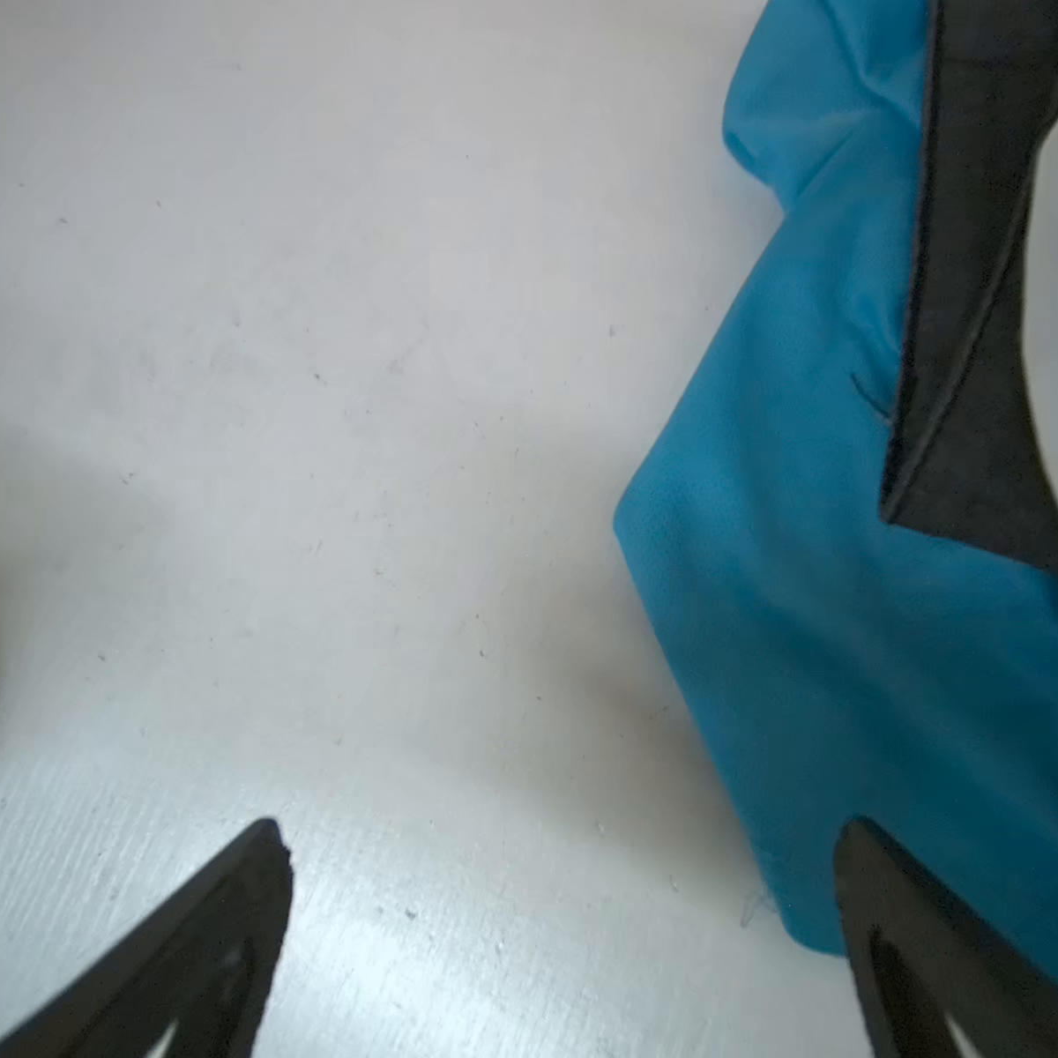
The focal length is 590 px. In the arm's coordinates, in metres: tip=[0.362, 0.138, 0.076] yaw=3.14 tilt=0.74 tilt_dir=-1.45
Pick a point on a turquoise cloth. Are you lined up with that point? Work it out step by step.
Turquoise cloth: pixel (909, 685)
Going straight down, the gripper lands at: (581, 786)
Offset right in the image ≈ 0.081 m
Offset up in the image ≈ 0.024 m
Image right, in the arm's axes = (cos(yaw), sin(yaw)) = (cos(3.14), sin(3.14)) = (-1.000, 0.002)
Image up, in the arm's axes = (-sin(yaw), cos(yaw)) = (-0.002, -1.000)
Move = offset right × image right + offset up × image up = 0.081 × (-1.000, 0.002) + 0.024 × (-0.002, -1.000) = (-0.081, -0.024) m
Goal = tip + move = (0.362, 0.138) + (-0.081, -0.024) = (0.281, 0.114) m
Length of the move = √((-0.081)² + (-0.024)²) = 0.084 m
Lined up (within 0.02 m)? 0.084 ≥ 0.02, so no
